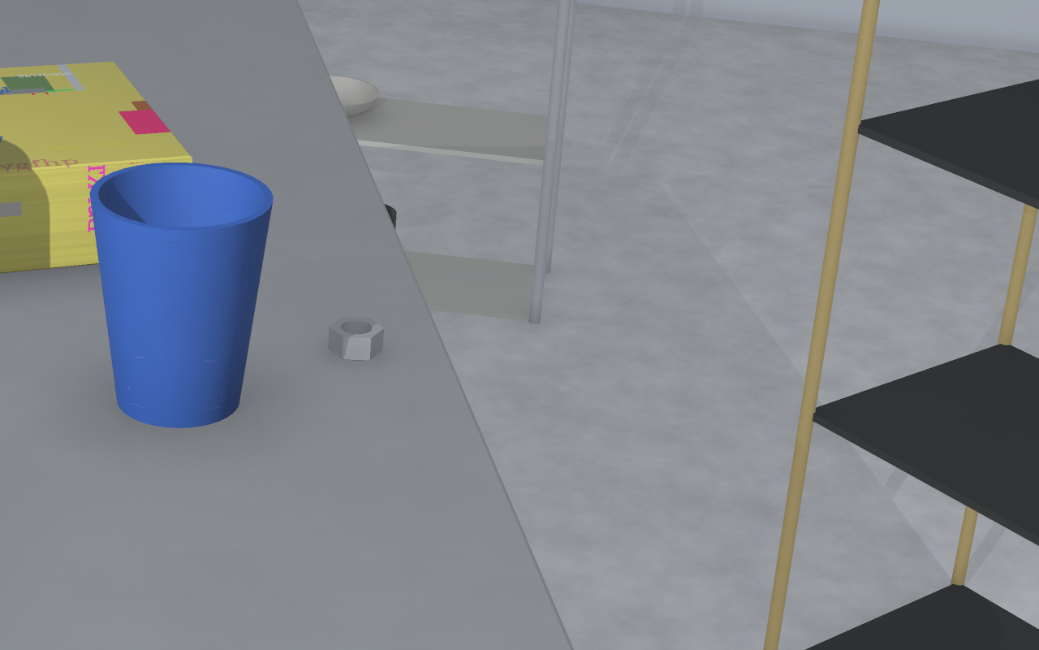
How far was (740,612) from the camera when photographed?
7.051 feet

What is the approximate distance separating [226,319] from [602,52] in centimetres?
302.5

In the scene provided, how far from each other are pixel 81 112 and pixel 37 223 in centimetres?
7.5

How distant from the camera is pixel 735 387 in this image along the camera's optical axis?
2608mm

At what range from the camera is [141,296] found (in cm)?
77.6

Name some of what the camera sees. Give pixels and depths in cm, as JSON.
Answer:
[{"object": "cup", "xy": [179, 286], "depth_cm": 77.2}]

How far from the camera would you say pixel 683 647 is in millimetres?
2084

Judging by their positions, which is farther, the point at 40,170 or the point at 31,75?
the point at 31,75

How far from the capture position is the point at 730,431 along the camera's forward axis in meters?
2.50

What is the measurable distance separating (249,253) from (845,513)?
5.405ft

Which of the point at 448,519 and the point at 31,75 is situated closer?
the point at 448,519

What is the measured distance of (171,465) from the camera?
0.78 metres

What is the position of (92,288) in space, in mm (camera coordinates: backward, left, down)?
(-909, 179, -15)

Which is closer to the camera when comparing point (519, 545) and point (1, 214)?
point (519, 545)

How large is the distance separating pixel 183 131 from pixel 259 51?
0.14 metres

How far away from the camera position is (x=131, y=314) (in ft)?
2.57

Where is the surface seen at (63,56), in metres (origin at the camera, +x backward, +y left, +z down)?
(-1.176, 0.248, -0.146)

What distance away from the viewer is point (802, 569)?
87.91 inches
